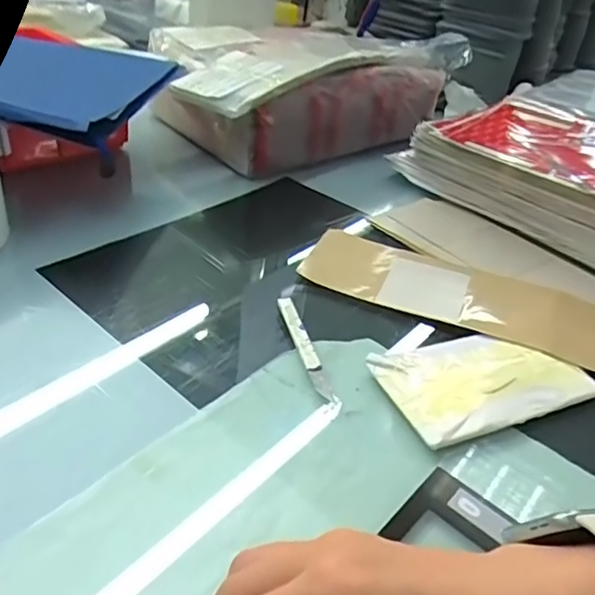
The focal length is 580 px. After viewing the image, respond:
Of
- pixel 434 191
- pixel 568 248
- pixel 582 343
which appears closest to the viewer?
pixel 582 343

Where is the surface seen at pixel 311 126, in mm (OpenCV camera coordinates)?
(16, -193, 651)

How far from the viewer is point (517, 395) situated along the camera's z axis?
1.259 feet

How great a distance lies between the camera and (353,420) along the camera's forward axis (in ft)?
1.196

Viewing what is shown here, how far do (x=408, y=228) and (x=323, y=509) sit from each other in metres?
0.323

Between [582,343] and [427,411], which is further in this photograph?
[582,343]

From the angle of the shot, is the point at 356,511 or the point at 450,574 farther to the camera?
the point at 356,511

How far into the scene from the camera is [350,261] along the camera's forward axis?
0.510m

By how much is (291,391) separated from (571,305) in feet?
0.867

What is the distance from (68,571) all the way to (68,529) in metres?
0.021

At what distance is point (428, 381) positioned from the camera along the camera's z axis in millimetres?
385

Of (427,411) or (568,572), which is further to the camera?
(427,411)

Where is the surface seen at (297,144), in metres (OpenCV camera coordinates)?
(0.000, -0.171, 0.648)

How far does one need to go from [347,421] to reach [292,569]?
15.8cm

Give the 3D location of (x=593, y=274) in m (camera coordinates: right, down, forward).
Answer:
(0.276, -0.022, 0.539)

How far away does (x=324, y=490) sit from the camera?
322 millimetres

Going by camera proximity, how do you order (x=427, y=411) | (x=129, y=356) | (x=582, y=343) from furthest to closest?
1. (x=129, y=356)
2. (x=582, y=343)
3. (x=427, y=411)

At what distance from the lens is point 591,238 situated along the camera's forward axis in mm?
530

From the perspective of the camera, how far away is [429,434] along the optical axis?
1.145 feet

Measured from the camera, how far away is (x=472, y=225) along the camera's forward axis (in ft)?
1.936

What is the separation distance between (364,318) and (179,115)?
0.388 metres

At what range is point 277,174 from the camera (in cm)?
63.9

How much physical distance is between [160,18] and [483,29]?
54.0 centimetres
